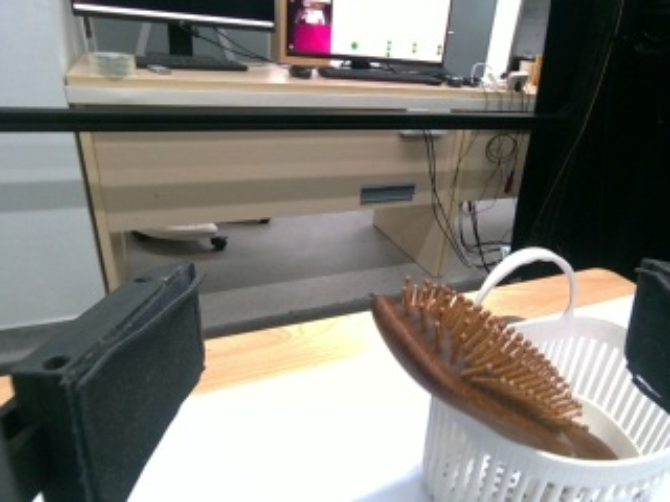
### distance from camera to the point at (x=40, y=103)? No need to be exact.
Close to 1.10 metres.

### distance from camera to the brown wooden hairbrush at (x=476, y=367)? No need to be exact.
Close to 0.19 metres.

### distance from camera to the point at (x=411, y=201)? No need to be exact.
Close to 1.64 metres.

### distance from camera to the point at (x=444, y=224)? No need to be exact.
Close to 1.73 metres.

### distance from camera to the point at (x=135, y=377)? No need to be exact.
Close to 0.07 metres.

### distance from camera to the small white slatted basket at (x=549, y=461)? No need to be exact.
Close to 0.21 metres.

